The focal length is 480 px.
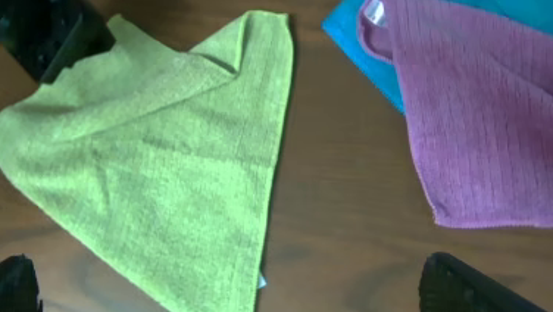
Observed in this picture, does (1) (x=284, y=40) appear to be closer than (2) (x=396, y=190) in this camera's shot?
No

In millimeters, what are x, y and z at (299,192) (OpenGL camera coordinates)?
(18, -30, -411)

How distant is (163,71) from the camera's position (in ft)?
1.449

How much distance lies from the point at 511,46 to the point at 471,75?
0.044m

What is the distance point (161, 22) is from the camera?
460 mm

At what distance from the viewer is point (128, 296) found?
1.310 feet

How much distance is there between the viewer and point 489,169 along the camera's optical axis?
393 millimetres

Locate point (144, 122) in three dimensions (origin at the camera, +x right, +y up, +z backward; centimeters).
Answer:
(-12.2, 3.1, -43.1)

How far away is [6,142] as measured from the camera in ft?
1.409

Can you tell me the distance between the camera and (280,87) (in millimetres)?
432

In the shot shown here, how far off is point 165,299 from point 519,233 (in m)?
0.283

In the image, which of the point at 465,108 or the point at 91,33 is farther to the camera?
the point at 465,108

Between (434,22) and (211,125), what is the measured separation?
0.679 ft

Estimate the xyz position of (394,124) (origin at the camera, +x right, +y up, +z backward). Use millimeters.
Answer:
(100, 28, -420)

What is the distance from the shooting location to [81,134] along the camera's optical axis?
429 millimetres

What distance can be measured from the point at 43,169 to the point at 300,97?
9.68 inches

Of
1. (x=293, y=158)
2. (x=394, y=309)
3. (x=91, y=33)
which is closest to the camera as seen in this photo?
(x=91, y=33)

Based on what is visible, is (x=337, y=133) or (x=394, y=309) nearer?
(x=394, y=309)

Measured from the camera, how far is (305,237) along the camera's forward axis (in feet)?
1.318

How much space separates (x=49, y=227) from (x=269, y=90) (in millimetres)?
235

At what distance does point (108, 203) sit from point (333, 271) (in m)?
0.201

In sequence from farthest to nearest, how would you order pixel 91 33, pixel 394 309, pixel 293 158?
1. pixel 293 158
2. pixel 394 309
3. pixel 91 33

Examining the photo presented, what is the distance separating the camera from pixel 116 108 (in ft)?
1.418
